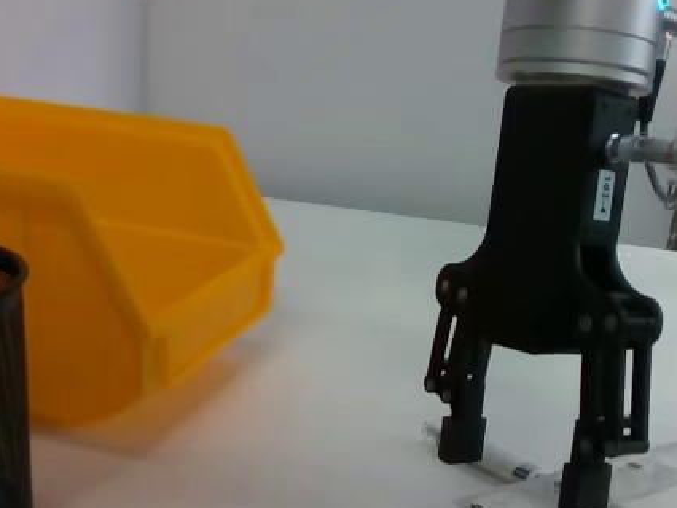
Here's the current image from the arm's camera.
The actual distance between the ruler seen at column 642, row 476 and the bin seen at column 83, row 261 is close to 10.2 inches.
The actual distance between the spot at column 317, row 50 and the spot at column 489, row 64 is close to 5.9 inches.
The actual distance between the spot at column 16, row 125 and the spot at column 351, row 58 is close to 14.1 inches.
